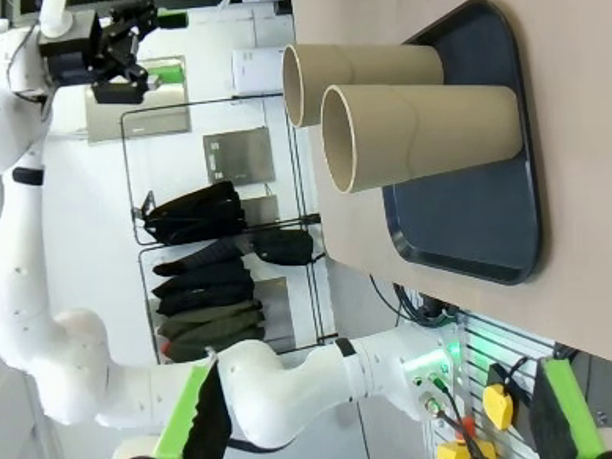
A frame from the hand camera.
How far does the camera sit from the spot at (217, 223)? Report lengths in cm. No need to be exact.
406
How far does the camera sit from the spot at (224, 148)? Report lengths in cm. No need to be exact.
425
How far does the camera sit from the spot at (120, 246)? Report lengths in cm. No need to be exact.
412
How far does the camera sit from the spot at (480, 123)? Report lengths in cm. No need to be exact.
44
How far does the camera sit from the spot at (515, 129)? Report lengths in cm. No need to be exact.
45
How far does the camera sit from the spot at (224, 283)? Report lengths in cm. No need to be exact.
404
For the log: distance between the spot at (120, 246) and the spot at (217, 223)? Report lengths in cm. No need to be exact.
77
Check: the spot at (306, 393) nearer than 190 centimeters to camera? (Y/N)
Y
